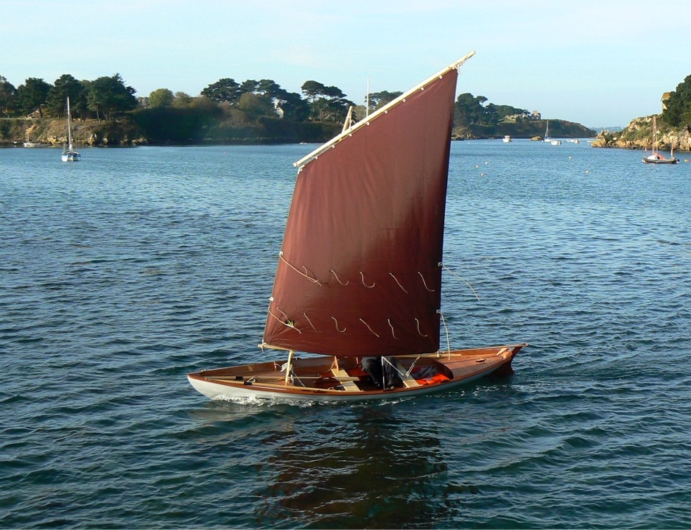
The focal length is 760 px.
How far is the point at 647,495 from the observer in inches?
836

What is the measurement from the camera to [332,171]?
25031mm

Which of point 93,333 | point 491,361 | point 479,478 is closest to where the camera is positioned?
point 479,478

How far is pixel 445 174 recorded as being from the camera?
84.6 ft

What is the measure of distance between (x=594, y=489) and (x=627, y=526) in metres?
1.86

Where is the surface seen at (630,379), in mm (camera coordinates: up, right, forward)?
(-4501, 11187, 29672)

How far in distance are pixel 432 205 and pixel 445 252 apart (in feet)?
98.2

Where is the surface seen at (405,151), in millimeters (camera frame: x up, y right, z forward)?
(3782, 1995, 25094)

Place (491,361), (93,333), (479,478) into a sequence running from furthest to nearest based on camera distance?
1. (93,333)
2. (491,361)
3. (479,478)

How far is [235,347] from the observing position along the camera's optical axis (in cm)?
3300

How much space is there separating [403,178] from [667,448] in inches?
477

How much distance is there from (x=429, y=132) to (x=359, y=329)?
7.29 meters

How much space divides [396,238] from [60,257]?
3325cm

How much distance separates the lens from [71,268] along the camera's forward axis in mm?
47938

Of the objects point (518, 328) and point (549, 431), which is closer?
point (549, 431)

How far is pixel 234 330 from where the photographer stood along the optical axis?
35500 mm

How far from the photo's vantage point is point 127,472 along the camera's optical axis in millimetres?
22188

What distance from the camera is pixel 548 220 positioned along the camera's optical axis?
242 ft

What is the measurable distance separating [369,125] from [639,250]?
38185 mm

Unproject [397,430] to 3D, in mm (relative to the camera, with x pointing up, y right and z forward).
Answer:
(-5516, 1725, 25078)

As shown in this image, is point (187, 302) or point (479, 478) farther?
point (187, 302)

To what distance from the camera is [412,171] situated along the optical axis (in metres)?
25.4

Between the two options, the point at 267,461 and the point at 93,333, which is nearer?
the point at 267,461
